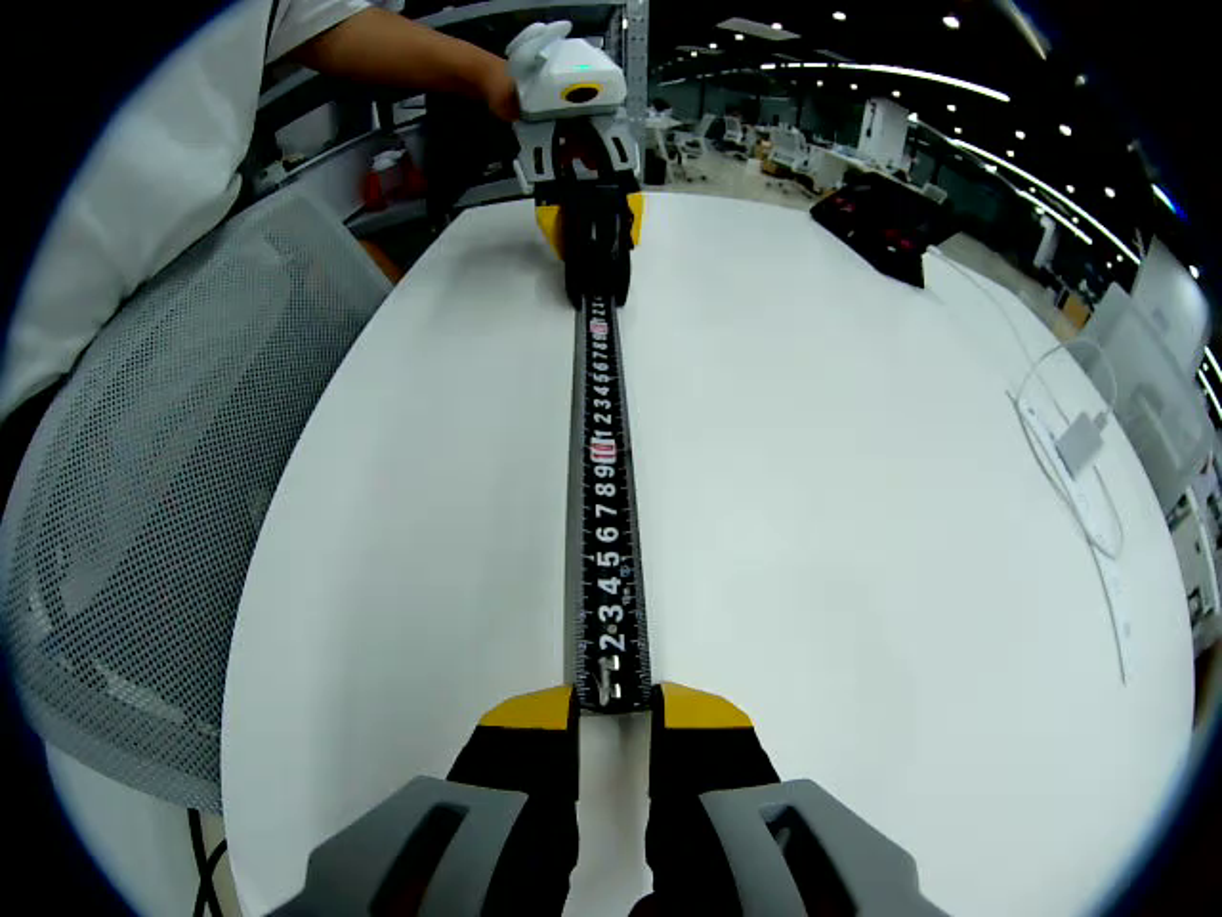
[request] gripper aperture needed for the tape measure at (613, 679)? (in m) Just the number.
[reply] 0.025
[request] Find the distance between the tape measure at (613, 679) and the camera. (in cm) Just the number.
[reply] 11.6
